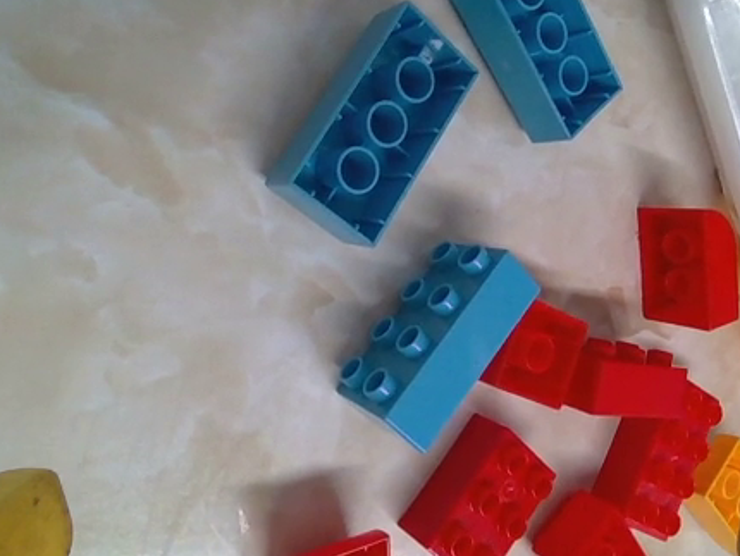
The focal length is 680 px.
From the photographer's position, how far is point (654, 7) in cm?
26.6

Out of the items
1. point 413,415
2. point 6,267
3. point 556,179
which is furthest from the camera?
point 556,179

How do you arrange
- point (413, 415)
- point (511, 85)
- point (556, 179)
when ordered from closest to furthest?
point (413, 415), point (511, 85), point (556, 179)

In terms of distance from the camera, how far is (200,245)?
0.192 metres

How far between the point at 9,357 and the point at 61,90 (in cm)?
6.8

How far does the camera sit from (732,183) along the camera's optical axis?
0.262 meters

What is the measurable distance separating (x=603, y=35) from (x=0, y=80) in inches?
8.07

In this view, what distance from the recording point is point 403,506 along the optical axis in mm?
234

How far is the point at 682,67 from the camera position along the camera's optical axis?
0.910 feet

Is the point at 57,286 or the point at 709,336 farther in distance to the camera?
the point at 709,336

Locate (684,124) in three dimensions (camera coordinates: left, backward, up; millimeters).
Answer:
(-134, -281, 65)

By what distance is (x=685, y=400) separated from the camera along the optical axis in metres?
0.267

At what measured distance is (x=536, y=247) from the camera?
9.82 inches

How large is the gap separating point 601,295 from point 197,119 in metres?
0.170

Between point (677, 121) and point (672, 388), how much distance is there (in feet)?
0.373

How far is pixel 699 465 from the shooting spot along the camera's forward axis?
0.290 metres

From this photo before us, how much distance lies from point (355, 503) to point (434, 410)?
1.99 inches

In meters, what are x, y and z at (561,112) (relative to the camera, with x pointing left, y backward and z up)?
(-0.068, -0.234, 0.058)

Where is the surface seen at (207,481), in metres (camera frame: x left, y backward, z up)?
(0.047, -0.200, -0.059)

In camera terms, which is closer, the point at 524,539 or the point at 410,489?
the point at 410,489

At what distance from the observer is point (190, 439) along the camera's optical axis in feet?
0.646

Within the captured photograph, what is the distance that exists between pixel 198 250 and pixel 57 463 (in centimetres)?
6.7

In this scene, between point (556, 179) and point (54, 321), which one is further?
point (556, 179)
